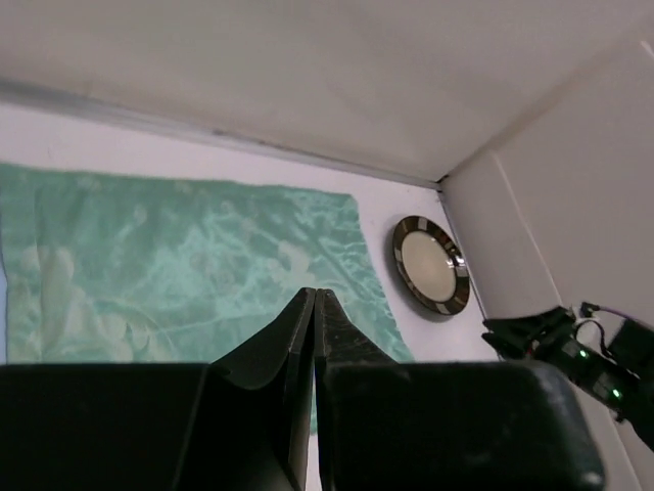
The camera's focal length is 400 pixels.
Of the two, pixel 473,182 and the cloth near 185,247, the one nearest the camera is the cloth near 185,247.
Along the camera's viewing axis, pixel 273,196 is 67 cm out.
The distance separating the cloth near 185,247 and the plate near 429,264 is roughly 51 cm.
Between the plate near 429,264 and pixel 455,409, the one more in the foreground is pixel 455,409.
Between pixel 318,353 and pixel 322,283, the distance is 57 cm.
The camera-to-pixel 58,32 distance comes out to 47 cm.
